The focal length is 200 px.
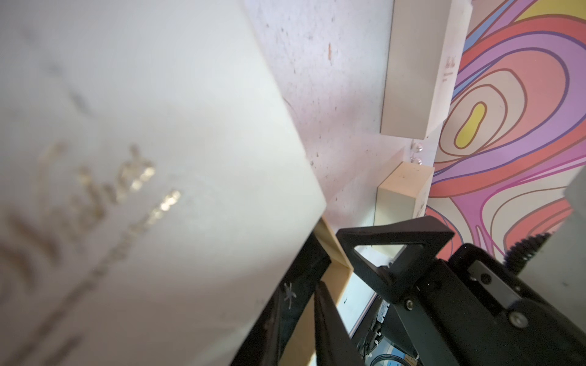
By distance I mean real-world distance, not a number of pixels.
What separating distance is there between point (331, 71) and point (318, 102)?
1.8 cm

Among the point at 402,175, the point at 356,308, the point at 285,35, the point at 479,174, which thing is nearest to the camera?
the point at 285,35

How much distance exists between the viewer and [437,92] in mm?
156

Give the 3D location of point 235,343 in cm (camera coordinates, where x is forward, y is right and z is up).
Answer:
(5.4, -1.6, -4.0)

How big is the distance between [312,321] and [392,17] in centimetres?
20.1

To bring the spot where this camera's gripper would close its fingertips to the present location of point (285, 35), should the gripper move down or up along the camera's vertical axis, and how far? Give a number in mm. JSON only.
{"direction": "up", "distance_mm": 106}

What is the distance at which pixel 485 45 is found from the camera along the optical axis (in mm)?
392

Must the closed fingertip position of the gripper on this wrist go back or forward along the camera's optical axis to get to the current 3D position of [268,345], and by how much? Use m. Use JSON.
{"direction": "back", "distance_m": 0.033}

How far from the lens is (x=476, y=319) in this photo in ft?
0.39

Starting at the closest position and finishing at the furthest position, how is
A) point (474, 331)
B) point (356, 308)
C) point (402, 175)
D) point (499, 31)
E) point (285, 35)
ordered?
point (285, 35), point (474, 331), point (402, 175), point (356, 308), point (499, 31)

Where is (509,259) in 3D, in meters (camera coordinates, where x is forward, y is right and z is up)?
(0.134, 0.141, -0.049)

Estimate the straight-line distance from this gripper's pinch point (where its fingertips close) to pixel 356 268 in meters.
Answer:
0.06

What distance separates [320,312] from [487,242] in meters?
0.59

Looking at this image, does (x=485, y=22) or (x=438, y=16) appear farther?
(x=485, y=22)

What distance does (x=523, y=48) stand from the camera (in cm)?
36.2

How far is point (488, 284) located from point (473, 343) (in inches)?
1.35

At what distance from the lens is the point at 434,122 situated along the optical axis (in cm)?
17.2

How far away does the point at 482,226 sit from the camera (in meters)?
0.47

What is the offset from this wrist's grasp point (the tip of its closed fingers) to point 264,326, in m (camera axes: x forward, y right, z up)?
(-0.028, -0.010, 0.005)

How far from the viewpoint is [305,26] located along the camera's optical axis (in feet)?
0.30

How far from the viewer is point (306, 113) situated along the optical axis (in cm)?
10.5

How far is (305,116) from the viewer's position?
104 millimetres

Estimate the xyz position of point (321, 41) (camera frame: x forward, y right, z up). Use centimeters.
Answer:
(10.0, 1.3, 6.3)

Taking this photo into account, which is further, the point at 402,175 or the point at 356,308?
the point at 356,308

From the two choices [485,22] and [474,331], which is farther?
[485,22]

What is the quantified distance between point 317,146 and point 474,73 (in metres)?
0.49

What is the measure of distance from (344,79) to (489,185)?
508 mm
